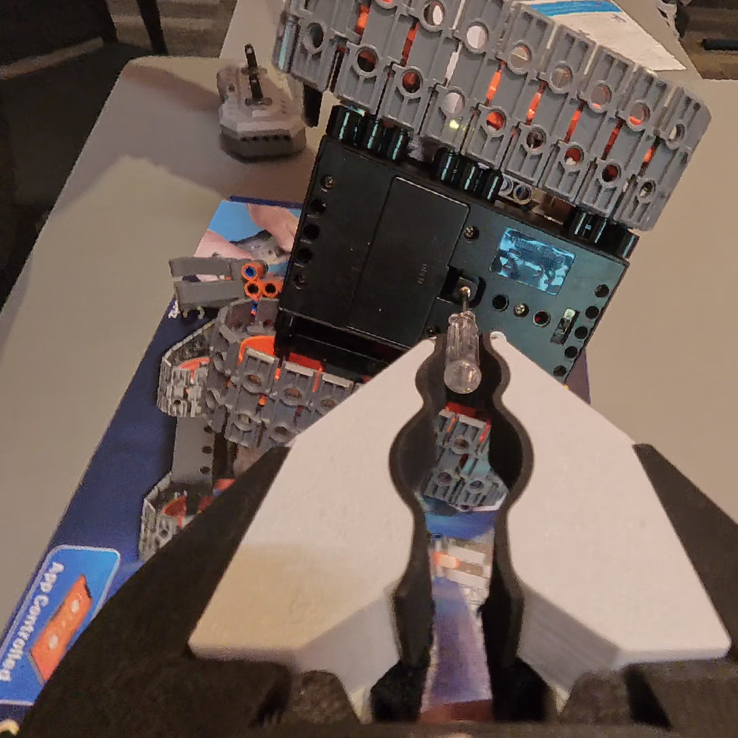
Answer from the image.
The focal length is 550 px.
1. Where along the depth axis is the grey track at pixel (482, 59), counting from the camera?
5.5 inches.
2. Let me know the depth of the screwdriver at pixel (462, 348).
5.2 inches.
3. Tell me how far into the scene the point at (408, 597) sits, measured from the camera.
2.7 inches.
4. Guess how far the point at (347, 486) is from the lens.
3.4 inches.
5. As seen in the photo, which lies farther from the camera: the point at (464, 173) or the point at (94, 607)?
The point at (94, 607).
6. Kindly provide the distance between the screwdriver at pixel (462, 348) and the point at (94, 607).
6.9 inches.
